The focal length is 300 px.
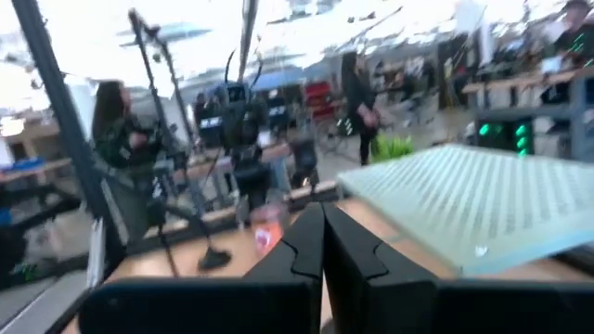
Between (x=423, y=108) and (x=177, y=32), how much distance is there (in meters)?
3.680

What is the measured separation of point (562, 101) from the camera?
2.829m

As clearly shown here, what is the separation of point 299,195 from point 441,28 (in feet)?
15.492

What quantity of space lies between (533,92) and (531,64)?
40.6 cm

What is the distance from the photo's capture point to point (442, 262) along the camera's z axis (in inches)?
9.01

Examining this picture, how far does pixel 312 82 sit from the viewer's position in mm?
4719

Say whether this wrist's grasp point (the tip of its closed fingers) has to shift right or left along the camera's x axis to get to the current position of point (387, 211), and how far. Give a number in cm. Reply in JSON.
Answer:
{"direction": "right", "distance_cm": 8.9}

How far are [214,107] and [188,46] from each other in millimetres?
3377

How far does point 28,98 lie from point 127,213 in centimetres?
395.5

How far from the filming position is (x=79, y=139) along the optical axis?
671 millimetres

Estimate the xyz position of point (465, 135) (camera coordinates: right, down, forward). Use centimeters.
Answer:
(225.7, -40.4, 398.2)

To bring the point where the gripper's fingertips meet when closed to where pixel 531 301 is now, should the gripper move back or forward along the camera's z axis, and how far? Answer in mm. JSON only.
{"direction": "back", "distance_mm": 75}

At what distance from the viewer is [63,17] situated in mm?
2788

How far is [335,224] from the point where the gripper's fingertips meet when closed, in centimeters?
2.3

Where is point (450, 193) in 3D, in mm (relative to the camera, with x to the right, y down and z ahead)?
(171, 30, 331)

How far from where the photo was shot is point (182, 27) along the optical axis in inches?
136.38

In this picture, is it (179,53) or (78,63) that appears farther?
(179,53)

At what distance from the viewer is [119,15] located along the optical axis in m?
2.794

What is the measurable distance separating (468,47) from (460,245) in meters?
4.673

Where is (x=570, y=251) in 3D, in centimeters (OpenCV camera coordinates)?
(36.4, 11.3, 39.6)

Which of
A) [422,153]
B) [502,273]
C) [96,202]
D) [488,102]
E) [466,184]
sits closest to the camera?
[466,184]

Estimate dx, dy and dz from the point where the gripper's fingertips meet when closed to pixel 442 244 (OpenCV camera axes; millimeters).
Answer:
(106, 43, 129)

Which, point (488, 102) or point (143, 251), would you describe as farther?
point (488, 102)

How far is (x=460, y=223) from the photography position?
0.863 feet

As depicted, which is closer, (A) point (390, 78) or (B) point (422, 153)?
(B) point (422, 153)

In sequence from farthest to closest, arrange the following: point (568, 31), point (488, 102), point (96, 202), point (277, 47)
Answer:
point (277, 47)
point (488, 102)
point (568, 31)
point (96, 202)

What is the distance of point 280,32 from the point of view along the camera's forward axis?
14.874 feet
